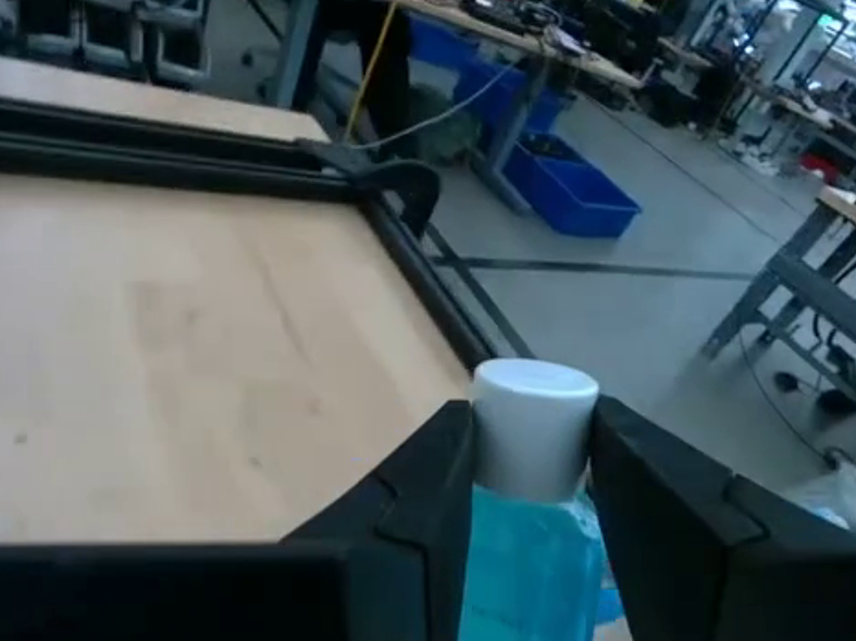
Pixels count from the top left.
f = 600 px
What's the grasp width for the white cap at <535, 397> (m)? Tell me briefly.
The span of the white cap at <535, 397> from edge to edge is 0.019 metres.
